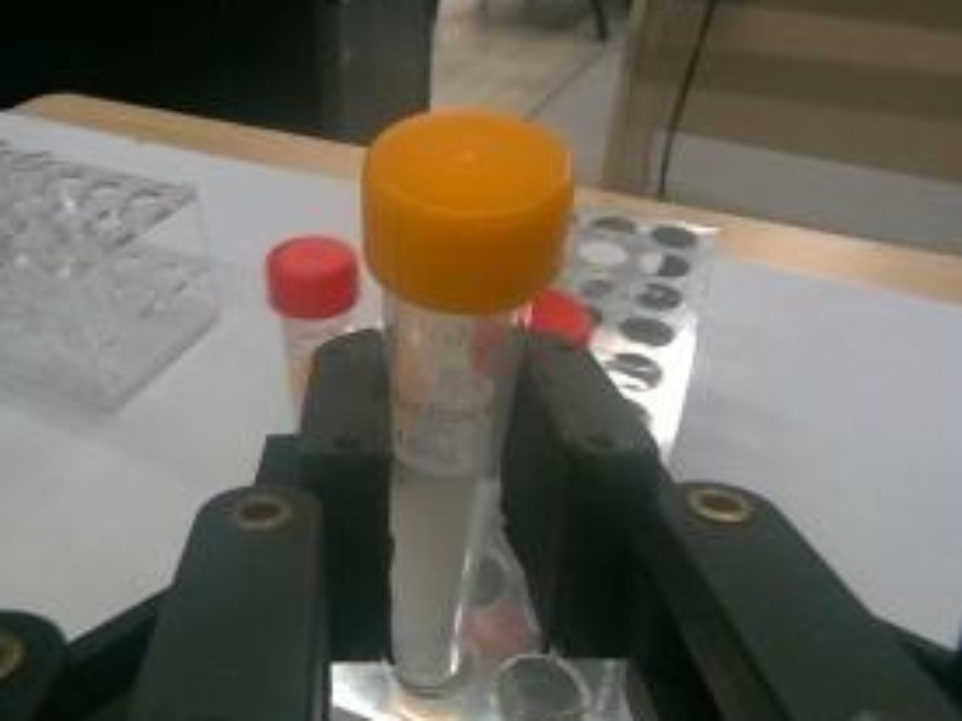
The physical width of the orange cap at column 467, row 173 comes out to 0.7 inches.
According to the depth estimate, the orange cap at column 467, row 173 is 2.6 inches from the camera.
